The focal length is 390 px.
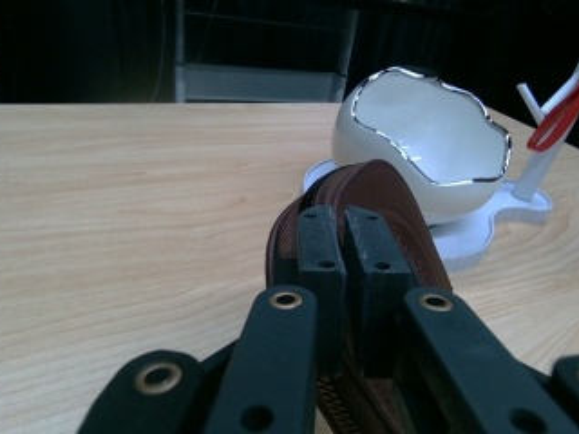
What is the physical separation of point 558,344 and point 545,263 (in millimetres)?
95

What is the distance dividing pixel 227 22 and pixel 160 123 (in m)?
1.37

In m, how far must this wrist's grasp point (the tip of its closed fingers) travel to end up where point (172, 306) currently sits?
0.15

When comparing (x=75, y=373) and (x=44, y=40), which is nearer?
(x=75, y=373)

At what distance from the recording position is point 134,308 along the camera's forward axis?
22.6 cm

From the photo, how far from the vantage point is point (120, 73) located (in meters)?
1.43

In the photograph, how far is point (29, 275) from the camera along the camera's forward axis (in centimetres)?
23.5

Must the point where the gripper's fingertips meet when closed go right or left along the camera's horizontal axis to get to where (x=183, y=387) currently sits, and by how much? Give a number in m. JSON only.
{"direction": "left", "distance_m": 0.027}

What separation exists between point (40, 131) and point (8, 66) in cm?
163.0

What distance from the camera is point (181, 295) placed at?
0.783ft

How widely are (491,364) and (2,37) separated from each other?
205.1cm

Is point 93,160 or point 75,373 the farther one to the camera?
point 93,160

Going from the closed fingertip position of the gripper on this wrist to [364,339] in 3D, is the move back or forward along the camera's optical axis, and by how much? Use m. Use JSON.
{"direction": "back", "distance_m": 0.034}

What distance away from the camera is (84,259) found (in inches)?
9.93

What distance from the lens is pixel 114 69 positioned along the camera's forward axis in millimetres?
1420

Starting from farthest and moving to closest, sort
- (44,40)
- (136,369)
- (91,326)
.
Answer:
(44,40), (91,326), (136,369)

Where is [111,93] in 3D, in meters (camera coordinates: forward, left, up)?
(1.480, 0.666, 0.464)

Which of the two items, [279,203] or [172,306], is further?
[279,203]

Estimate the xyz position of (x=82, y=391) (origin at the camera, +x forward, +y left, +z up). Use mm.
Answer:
(182, 96, -81)

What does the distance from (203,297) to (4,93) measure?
5.889 feet

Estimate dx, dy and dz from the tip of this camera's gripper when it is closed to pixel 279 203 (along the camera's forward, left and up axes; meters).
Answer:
(0.228, 0.021, 0.019)

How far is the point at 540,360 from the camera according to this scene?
233 mm

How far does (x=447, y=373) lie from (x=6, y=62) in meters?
2.07

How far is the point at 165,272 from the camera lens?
0.25 metres

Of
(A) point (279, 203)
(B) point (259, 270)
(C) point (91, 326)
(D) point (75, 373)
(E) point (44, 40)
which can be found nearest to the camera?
(D) point (75, 373)

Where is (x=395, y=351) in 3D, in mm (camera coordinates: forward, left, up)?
(77, -21, -27)

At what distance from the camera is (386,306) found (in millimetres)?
77
